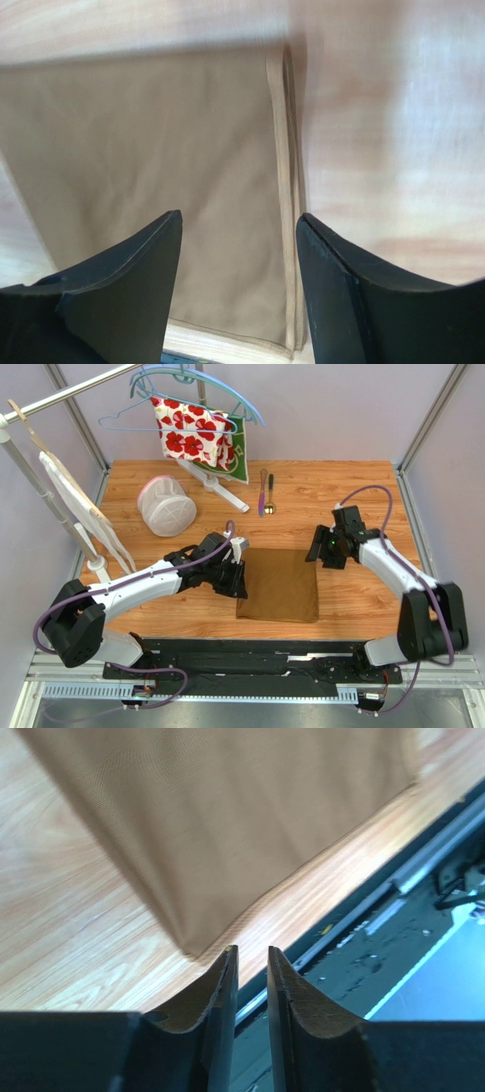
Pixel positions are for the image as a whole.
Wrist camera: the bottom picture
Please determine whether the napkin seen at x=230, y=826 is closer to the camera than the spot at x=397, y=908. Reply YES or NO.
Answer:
YES
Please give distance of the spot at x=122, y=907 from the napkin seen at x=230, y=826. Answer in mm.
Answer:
About 84 mm.
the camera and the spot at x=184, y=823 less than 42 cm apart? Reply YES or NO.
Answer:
YES
